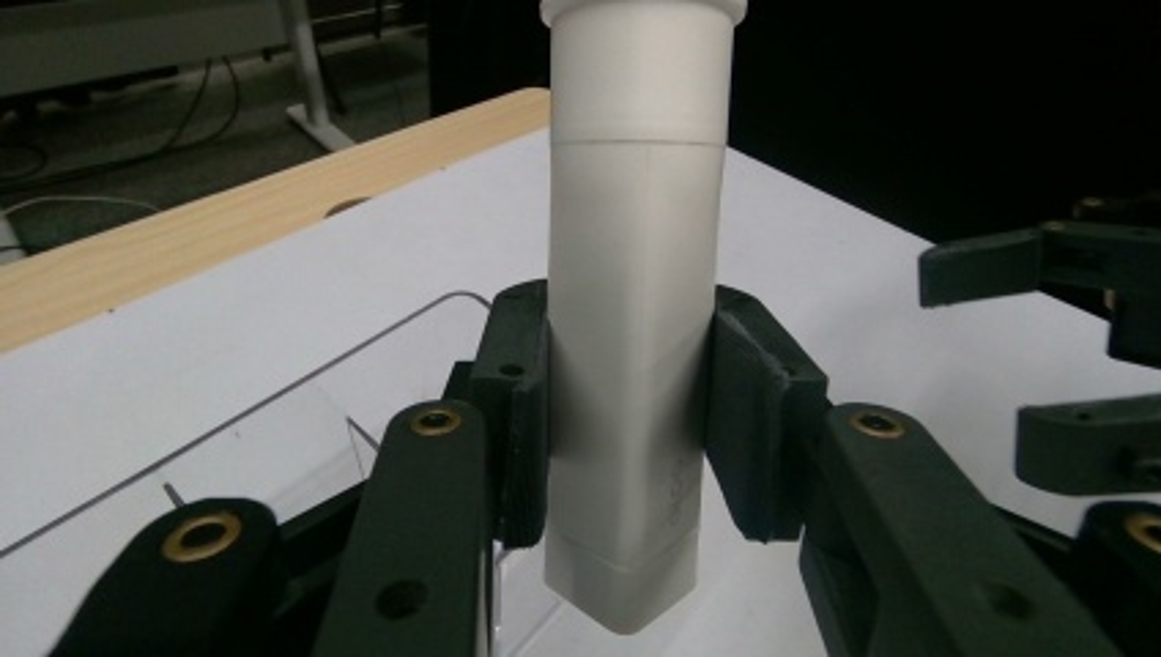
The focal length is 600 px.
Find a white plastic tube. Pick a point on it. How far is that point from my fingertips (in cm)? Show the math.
Where the fingertips would meet: at (631, 368), depth: about 11.4 cm
White plastic tube: at (639, 47), depth: about 8.4 cm
Ahead = object depth - fingertip depth = 8.4 - 11.4 = -3.0 cm
Right of the fingertips: about -0.1 cm
Down from the fingertips: about -4.7 cm
Straight-line distance = sqrt(ahead^2 + right^2 + down^2) = sqrt((-3.0)^2 + (-0.1)^2 + (-4.7)^2) = 5.6 cm
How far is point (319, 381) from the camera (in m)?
0.144
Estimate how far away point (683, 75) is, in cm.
8.5
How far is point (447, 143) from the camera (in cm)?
46.5
